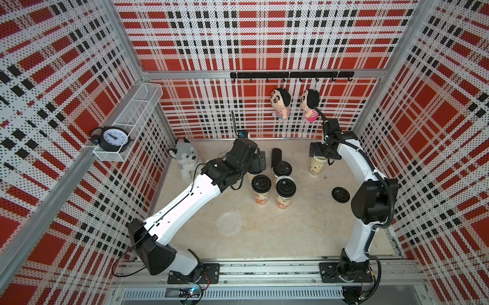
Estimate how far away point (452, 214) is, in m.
0.635
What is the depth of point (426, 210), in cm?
73.3
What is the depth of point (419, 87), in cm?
76.0
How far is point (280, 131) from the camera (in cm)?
127.1
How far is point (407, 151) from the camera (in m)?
0.817
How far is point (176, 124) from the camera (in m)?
1.181
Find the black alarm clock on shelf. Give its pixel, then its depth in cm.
(115, 139), 65.2 cm
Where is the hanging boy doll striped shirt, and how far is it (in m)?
(280, 99), 0.929 m
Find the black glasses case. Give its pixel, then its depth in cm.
(276, 153), 113.7 cm
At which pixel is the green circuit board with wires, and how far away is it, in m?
(193, 291), 0.704 m
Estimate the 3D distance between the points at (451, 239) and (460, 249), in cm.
3.4
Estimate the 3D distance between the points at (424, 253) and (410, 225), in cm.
11.0
